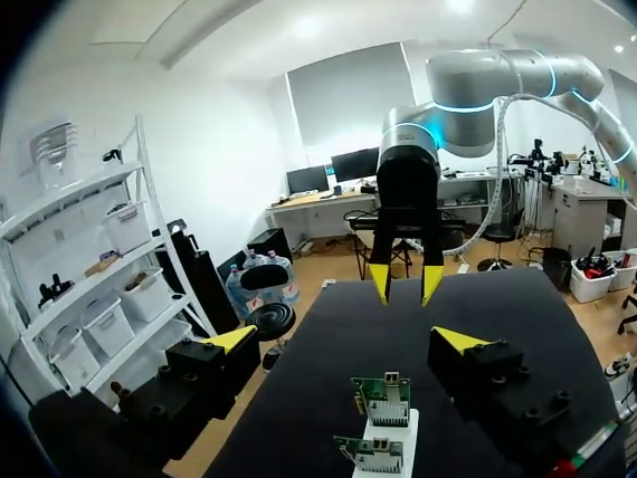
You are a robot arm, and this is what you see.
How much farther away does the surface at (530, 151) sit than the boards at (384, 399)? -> 1.62 meters.
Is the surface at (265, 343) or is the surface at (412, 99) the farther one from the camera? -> The surface at (412, 99).
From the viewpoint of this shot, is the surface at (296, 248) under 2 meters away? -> Nope.
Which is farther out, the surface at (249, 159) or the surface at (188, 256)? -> The surface at (249, 159).
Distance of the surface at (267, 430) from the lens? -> 0.30 meters.
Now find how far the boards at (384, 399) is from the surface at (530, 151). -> 3.23 meters.
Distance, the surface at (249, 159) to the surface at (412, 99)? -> 2.14 meters.
